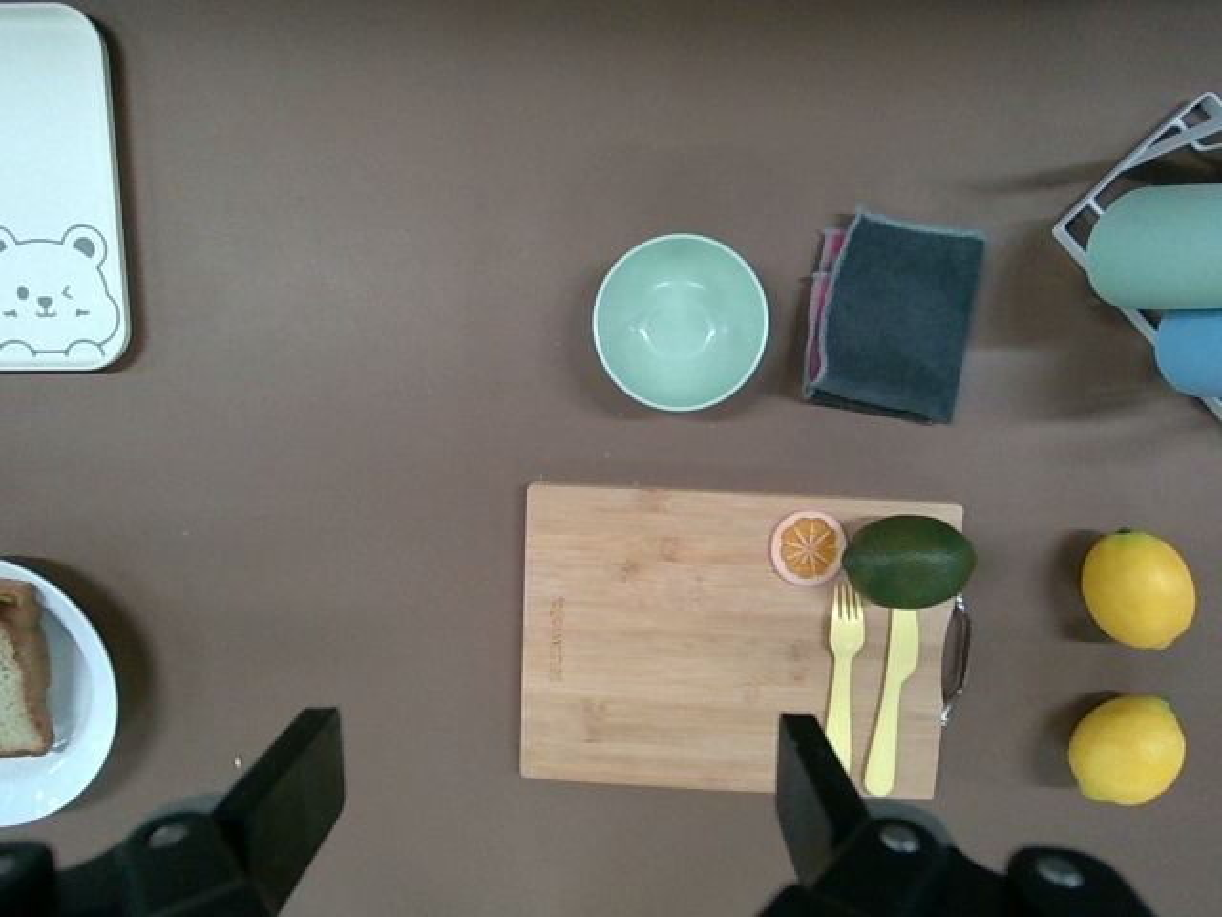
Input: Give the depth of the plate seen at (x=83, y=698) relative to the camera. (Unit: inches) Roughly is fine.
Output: approximately 23 inches
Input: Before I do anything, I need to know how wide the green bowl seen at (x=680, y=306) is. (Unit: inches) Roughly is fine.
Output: approximately 5 inches
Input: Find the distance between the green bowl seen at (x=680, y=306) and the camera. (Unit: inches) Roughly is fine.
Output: approximately 21 inches
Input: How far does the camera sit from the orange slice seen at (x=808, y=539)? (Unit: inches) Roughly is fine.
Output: approximately 22 inches
